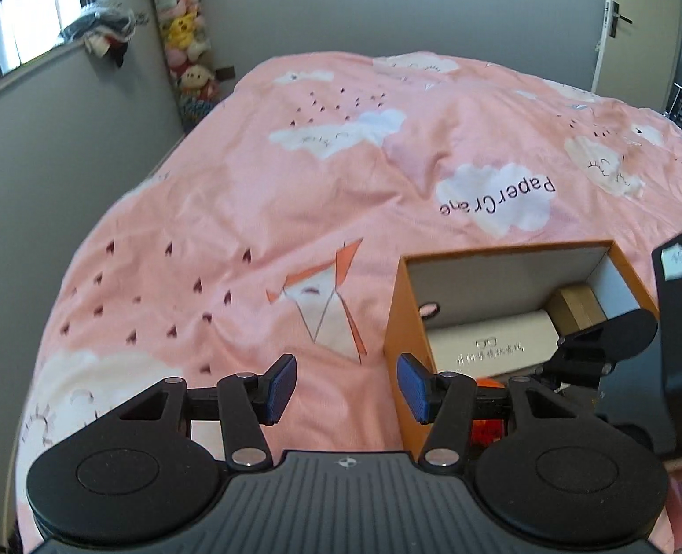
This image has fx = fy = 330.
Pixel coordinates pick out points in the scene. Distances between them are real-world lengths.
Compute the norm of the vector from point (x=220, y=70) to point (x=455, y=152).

around 69.7 in

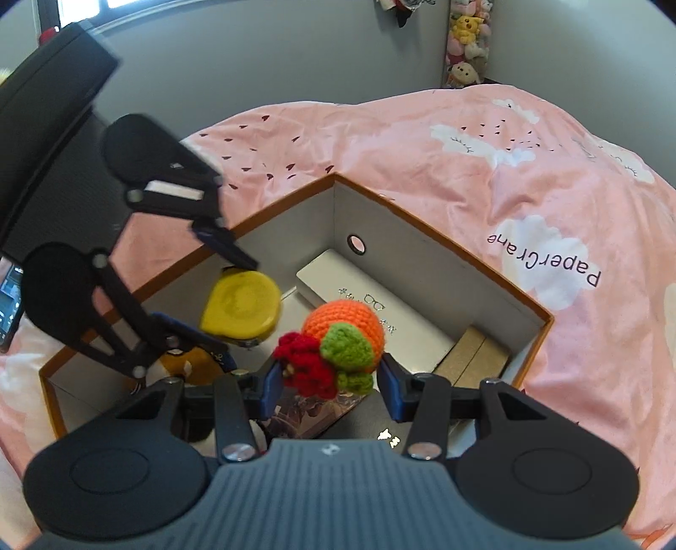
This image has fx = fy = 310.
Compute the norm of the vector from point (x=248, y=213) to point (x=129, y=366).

around 9.9 in

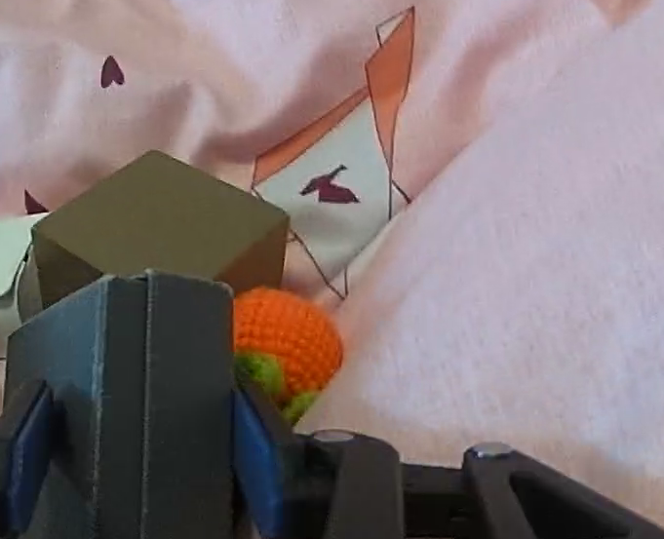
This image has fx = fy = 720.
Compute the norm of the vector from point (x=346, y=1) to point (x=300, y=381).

around 6.2 in

